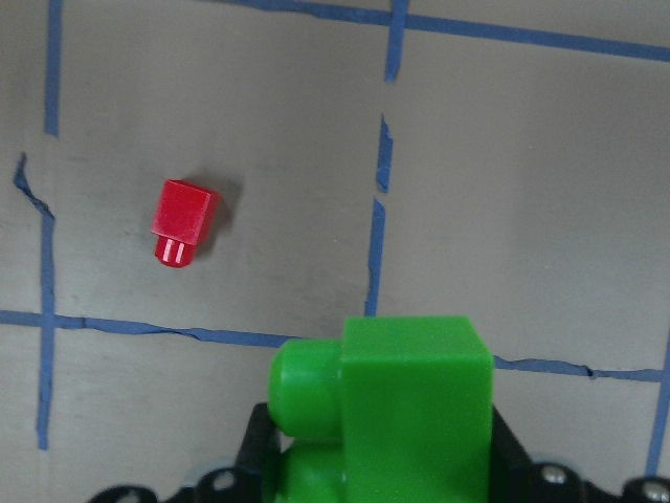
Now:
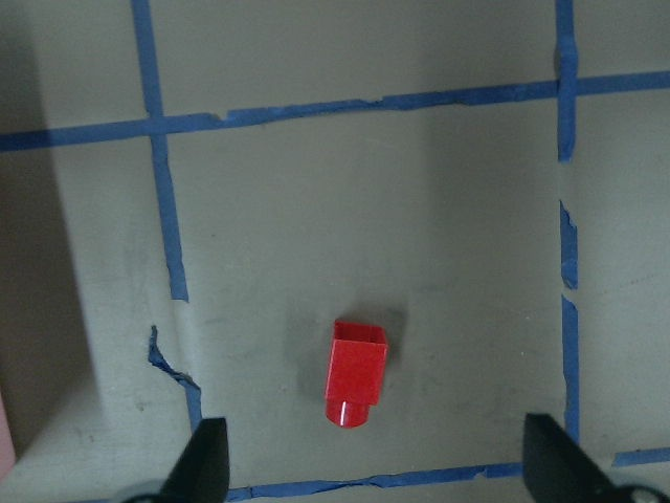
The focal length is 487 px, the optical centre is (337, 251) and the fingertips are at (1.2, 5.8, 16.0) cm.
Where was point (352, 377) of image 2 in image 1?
[178, 216]
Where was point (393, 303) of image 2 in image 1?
[232, 174]
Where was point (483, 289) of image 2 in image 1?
[309, 178]
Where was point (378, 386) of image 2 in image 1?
[201, 231]
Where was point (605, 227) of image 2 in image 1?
[416, 145]
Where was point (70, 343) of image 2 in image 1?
out of view
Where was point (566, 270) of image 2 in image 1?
[380, 176]
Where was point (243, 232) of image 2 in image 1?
[114, 86]
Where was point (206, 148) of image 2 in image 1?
[95, 7]
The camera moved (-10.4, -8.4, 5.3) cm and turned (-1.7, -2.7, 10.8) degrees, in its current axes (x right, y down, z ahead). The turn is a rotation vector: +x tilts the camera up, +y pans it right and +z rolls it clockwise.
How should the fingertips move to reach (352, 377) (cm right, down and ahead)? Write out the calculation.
Same point in image 1: (178, 216)
Lens distortion: small
Without the rotation = (178, 216) rotated by (1.7, 2.7, -10.8) degrees = (198, 230)
Disparity in x = 198 - 352 = -154 px
Pixels from centre = 198 - 337 = -139 px
Depth = (focal length * move right - pixels from centre * move ahead) / disparity = (487 * (-10.4) - (-139) * 5.3) / (-154) = (-5064.8 - (-736.7)) / (-154) = -4328.1 / (-154) = 28.1 cm
Right of the camera = (x - centre x) * depth / focal length = (352 - 337) * 28.1 / 487 = 0.9 cm
Down from the camera = (y - centre y) * depth / focal length = (377 - 251) * 28.1 / 487 = 7.3 cm
From the fingertips = (right, down, depth) - fingertips = (0.9, 7.3, 28.1) - (1.2, 5.8, 16.0) = (-0.3, 1.5, 12.1) cm
Between the fingers? no
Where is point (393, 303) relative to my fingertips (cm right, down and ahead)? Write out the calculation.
Same point in image 1: (232, 174)
Lens distortion: small
Without the rotation = (232, 174) rotated by (1.7, 2.7, -10.8) degrees = (241, 179)
Disparity in x = 241 - 393 = -152 px
Pixels from centre = 241 - 337 = -96 px
Depth = (focal length * move right - pixels from centre * move ahead) / disparity = (487 * (-10.4) - (-96) * 5.3) / (-152) = (-5064.8 - (-508.8)) / (-152) = -4556 / (-152) = 30.0 cm
Right of the camera = (x - centre x) * depth / focal length = (393 - 337) * 30.0 / 487 = 3.4 cm
Down from the camera = (y - centre y) * depth / focal length = (303 - 251) * 30.0 / 487 = 3.2 cm
From the fingertips = (right, down, depth) - fingertips = (3.4, 3.2, 30.0) - (1.2, 5.8, 16.0) = (2.2, -2.6, 14.0) cm
Between the fingers? no
